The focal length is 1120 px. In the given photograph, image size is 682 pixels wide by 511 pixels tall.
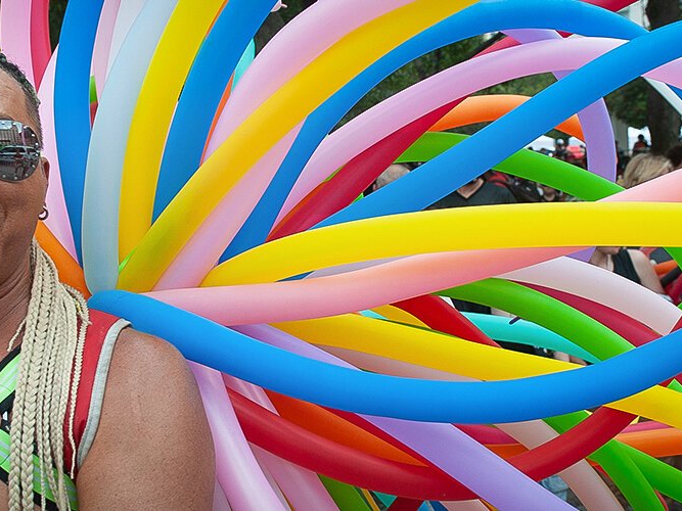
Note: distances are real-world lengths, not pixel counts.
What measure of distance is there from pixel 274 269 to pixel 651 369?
2.00 ft

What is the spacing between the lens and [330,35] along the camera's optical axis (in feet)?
6.00

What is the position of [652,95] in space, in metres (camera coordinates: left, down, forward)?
(-2.62, -1.34, 9.47)

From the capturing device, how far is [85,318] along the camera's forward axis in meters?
1.57

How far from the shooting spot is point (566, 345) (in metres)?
2.36

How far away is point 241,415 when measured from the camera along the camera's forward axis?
1.74 metres

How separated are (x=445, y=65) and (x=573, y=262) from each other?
1643cm

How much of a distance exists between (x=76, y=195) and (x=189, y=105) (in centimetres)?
25

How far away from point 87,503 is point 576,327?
3.22ft

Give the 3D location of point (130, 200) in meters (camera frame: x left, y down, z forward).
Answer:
(0.34, -0.09, 1.80)

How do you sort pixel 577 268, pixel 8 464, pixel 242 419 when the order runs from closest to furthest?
pixel 8 464, pixel 242 419, pixel 577 268

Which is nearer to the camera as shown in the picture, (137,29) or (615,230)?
(615,230)

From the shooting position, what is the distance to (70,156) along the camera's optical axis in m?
1.83

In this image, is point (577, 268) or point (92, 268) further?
point (577, 268)

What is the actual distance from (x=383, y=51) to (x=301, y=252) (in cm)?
39

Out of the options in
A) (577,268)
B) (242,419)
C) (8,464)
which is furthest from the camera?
(577,268)

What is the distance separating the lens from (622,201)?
1.52 metres

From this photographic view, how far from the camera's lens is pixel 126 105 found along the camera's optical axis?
1.79 metres

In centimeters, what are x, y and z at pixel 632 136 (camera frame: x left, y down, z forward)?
(-1400, -573, 5425)

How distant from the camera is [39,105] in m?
1.82

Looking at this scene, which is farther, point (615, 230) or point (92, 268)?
point (92, 268)

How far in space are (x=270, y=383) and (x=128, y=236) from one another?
39 cm

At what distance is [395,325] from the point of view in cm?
186
